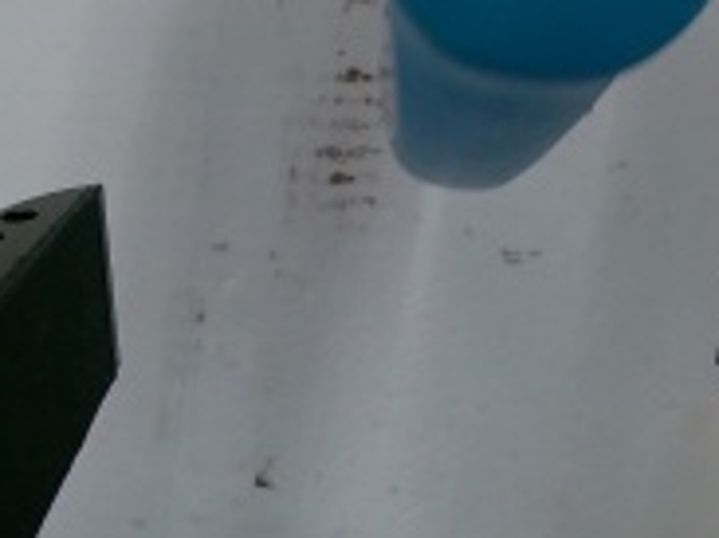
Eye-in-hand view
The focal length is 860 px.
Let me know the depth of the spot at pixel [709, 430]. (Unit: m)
0.362
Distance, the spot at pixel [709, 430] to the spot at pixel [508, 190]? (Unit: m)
0.130
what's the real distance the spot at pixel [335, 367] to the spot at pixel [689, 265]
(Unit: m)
0.156
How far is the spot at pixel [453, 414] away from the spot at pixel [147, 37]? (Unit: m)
0.214
